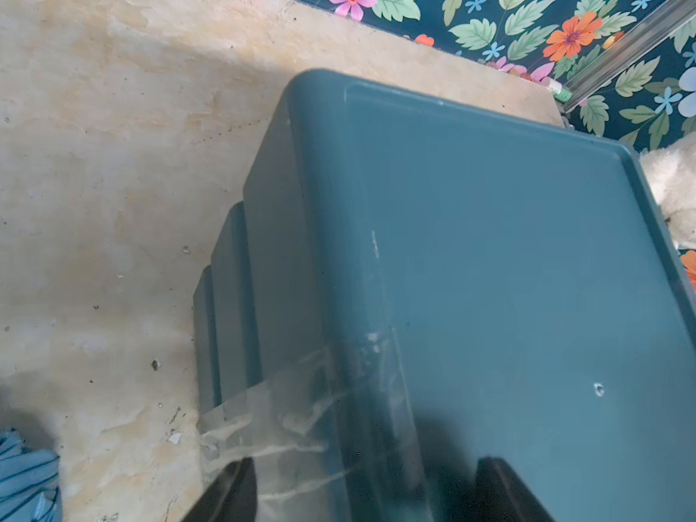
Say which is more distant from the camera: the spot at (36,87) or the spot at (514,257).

The spot at (36,87)

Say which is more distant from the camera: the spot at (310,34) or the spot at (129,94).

The spot at (310,34)

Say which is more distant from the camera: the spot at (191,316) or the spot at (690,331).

The spot at (191,316)

